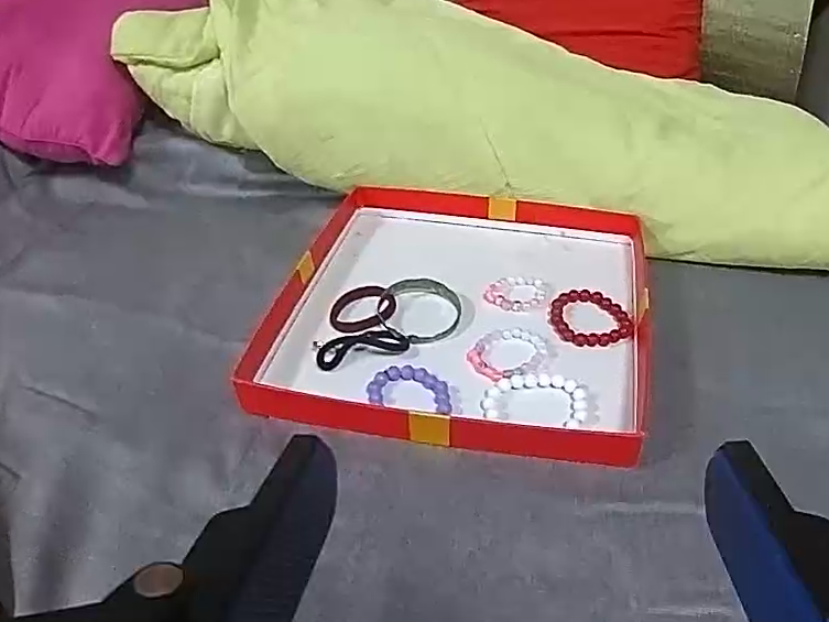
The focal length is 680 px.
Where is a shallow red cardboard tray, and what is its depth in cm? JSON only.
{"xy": [555, 443], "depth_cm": 39.9}
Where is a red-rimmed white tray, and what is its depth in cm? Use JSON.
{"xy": [383, 233], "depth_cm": 60.8}
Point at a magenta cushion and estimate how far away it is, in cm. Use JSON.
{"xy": [17, 65], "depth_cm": 61.0}
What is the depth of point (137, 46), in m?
0.634
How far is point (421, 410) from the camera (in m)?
0.433
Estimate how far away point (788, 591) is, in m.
0.079
